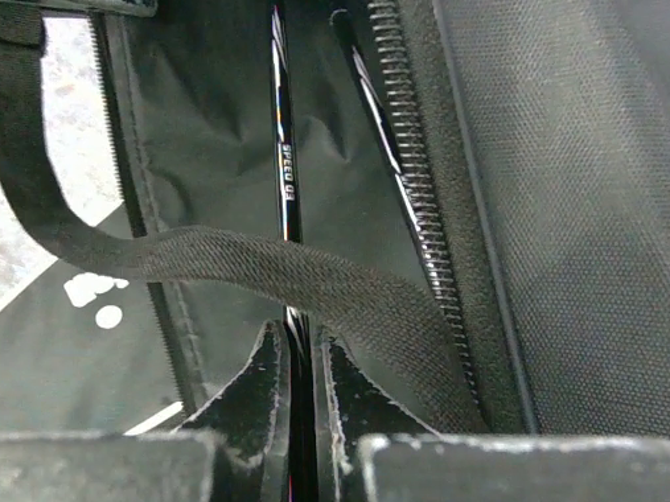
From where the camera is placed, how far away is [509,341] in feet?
0.40

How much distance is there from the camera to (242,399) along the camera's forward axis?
0.09 m

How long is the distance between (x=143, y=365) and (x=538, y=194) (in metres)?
0.17

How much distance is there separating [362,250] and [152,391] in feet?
0.33

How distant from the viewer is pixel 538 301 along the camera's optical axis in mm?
121

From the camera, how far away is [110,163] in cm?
32.3

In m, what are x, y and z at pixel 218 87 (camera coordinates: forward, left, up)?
(0.220, 0.045, 0.063)

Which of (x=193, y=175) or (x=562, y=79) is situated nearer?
(x=562, y=79)

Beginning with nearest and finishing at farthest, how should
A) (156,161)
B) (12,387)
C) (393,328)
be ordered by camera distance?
(393,328)
(156,161)
(12,387)

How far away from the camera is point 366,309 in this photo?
117 millimetres

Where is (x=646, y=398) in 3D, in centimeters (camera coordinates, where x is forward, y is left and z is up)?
(11.5, -6.2, -2.9)

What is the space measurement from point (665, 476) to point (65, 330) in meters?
0.26

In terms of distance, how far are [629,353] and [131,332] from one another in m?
0.19

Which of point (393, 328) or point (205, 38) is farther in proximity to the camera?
point (205, 38)

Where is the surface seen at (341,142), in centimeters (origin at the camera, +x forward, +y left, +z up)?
(24.0, -0.2, 4.5)

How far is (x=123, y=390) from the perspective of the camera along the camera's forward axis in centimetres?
22.6

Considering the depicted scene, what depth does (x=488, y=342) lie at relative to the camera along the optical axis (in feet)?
0.39

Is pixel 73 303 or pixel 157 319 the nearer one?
pixel 157 319

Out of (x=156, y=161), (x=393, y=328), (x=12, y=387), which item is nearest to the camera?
(x=393, y=328)

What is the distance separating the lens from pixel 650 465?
1.31 inches

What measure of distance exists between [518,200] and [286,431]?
0.245 feet

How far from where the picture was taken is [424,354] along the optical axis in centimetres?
11.6

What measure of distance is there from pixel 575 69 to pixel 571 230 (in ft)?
0.12
